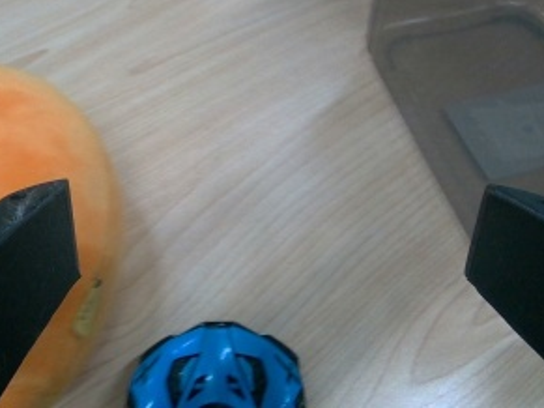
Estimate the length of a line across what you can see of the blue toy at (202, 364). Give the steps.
True size: about 6.2 cm
Edge pixels: (139, 364), (298, 364)
Size in pixels = 298 - 139 = 159 px
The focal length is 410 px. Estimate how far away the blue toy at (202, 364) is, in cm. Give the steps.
Distance from the camera = focal length * true size / size in pixels = 410 * 6.2 / 159 = 16.0 cm
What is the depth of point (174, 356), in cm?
15.9
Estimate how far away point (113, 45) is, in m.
0.269
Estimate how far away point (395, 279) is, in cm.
19.0
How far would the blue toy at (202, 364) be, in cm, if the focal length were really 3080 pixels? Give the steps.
Distance from the camera = focal length * true size / size in pixels = 3080 * 6.2 / 159 = 120.1 cm
